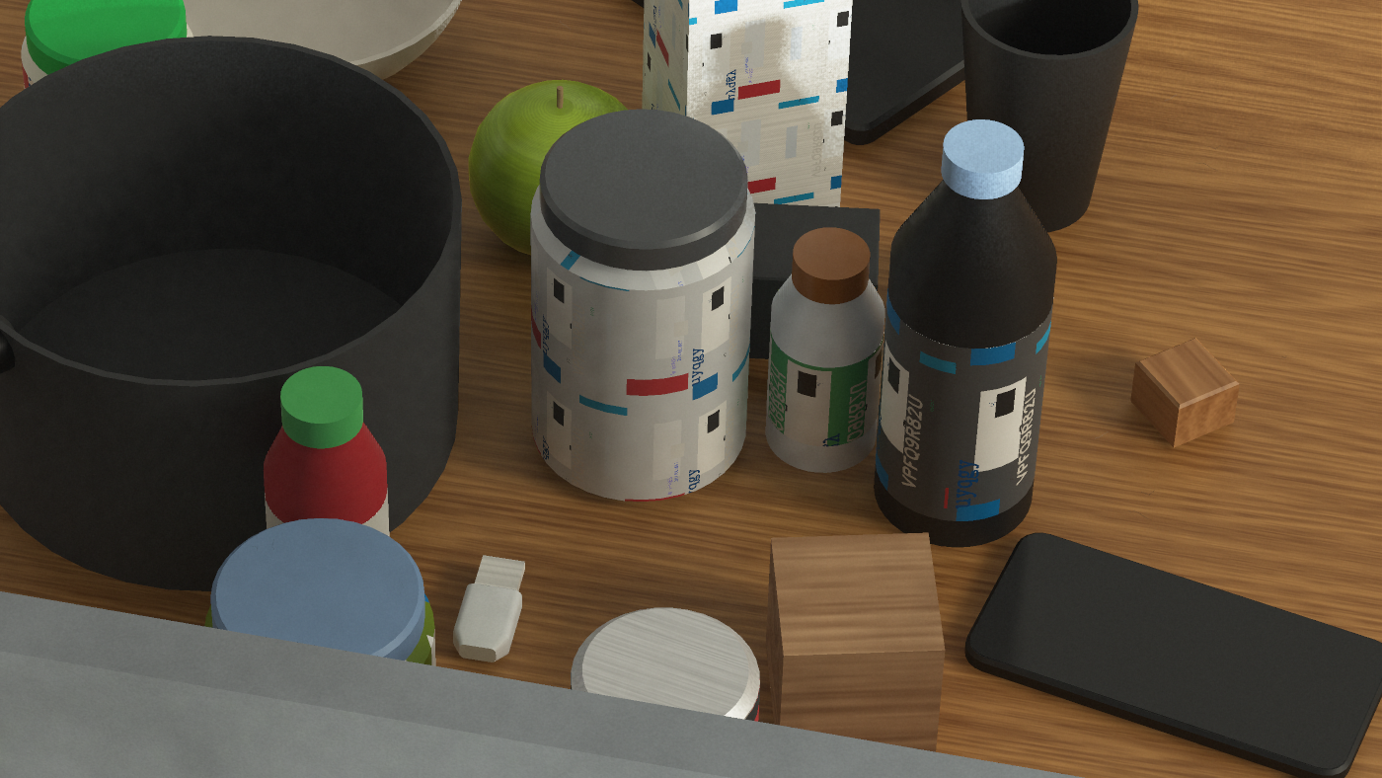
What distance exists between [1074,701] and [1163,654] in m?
0.040

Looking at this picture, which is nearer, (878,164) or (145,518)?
(145,518)

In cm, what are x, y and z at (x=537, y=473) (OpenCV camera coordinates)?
(-6.1, 3.4, 183.3)

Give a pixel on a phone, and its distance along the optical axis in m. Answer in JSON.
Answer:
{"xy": [1179, 657], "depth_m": 1.759}

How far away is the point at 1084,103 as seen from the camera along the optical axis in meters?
1.882

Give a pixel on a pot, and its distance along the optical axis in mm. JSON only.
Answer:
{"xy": [208, 275], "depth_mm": 1904}

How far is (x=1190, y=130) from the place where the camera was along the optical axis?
198.8 cm

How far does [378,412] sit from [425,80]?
28.6cm

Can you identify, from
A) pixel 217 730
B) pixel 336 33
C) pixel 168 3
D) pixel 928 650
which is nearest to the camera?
pixel 217 730

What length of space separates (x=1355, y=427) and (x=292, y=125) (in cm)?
44.8

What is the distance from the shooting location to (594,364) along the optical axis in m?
1.767

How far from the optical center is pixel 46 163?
1845 millimetres

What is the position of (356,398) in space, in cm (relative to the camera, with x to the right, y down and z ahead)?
(-12.3, 0.3, 168.6)

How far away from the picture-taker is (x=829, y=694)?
1703 millimetres

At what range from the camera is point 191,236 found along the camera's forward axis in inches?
75.17

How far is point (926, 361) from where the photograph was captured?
5.722 ft

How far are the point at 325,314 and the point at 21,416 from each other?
0.180 meters

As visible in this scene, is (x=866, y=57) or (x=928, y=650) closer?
(x=928, y=650)

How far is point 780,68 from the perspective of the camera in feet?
6.071
